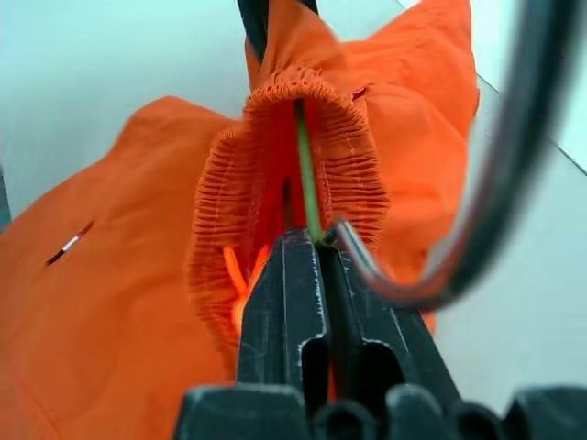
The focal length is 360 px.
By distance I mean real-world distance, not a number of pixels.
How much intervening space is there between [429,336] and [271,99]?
74mm

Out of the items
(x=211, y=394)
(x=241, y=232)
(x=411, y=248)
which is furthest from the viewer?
(x=411, y=248)

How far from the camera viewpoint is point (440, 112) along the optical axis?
237 mm

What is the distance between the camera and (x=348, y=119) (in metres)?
0.103

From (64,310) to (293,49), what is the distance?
0.647 feet

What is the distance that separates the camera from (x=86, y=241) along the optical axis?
23.5cm

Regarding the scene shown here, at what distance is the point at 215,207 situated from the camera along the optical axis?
0.113 meters

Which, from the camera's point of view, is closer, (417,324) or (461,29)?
(417,324)

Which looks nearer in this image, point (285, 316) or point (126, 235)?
point (285, 316)

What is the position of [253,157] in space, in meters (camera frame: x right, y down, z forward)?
(-0.011, -0.019, 0.111)

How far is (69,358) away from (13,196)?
13.2 cm

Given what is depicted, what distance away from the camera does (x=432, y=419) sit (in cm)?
4.9

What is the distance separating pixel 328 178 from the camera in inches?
4.33

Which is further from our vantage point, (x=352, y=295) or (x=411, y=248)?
(x=411, y=248)

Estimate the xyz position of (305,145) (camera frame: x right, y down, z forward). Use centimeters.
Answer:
(0.5, -2.2, 10.9)

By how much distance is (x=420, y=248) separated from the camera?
7.82 inches

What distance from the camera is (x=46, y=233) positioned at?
23.9 cm

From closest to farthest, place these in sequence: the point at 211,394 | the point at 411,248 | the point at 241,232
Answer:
the point at 211,394 < the point at 241,232 < the point at 411,248

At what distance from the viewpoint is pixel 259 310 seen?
0.064m

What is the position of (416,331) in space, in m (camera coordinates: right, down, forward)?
(0.022, 0.019, 0.061)

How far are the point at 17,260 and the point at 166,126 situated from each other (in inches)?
5.30

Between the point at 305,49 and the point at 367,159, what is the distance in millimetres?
45
